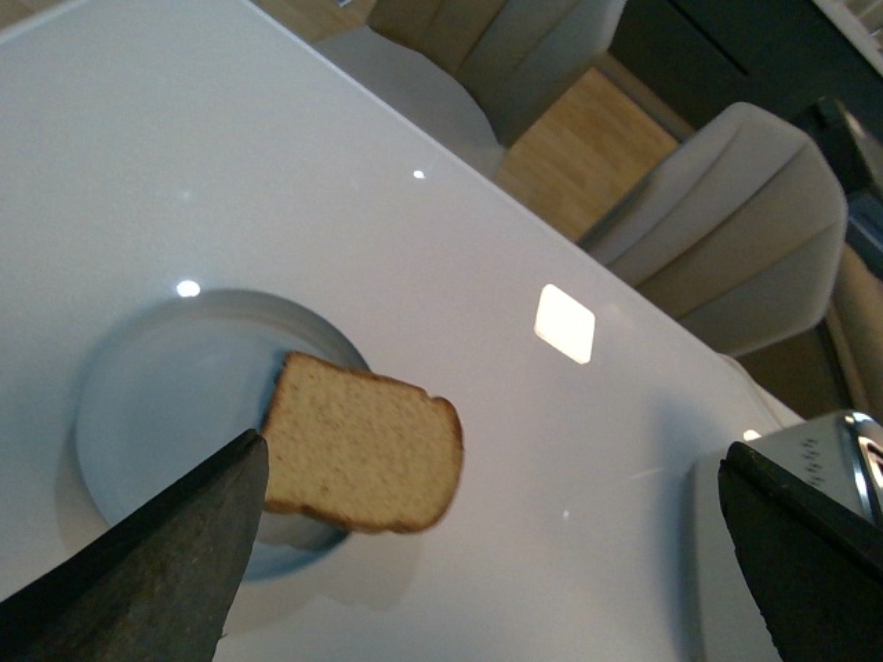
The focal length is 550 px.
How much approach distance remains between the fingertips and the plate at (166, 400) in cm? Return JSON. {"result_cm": 20.7}
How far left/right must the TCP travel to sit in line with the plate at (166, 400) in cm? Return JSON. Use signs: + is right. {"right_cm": -18.4}
